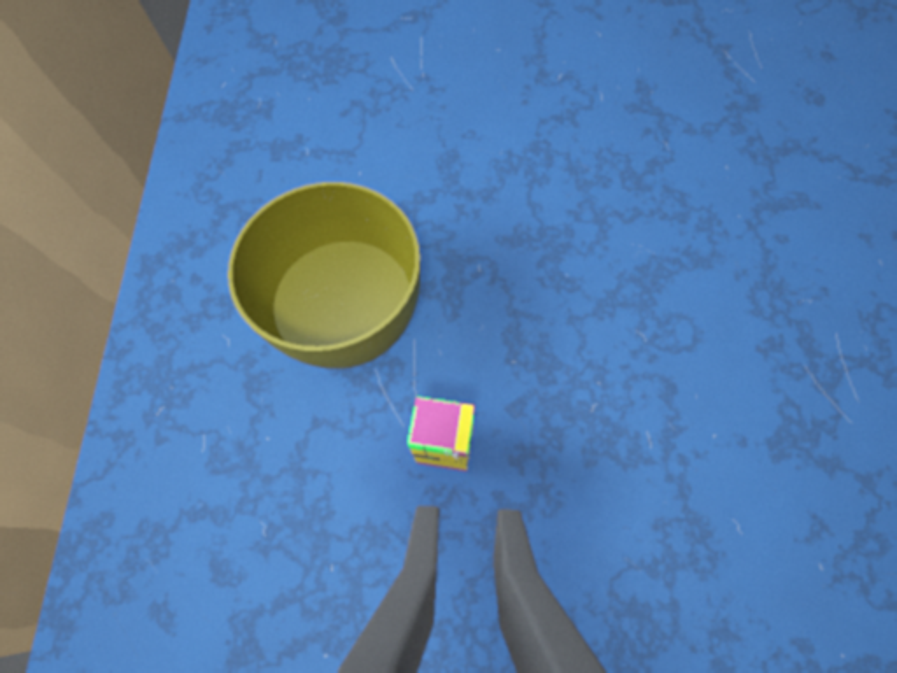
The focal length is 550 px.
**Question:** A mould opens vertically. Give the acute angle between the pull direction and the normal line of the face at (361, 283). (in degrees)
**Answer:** 0

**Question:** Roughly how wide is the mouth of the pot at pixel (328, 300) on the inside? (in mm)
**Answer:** 116

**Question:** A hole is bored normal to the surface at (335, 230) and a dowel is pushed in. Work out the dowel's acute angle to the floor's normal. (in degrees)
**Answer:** 76

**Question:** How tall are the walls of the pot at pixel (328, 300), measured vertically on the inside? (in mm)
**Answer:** 59

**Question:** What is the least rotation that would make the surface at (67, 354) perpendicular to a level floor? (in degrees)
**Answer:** 0

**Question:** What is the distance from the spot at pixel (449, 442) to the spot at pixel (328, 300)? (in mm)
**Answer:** 161

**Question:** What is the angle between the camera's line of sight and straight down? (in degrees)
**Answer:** 22

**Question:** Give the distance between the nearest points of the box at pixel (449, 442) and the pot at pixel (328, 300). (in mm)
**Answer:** 49

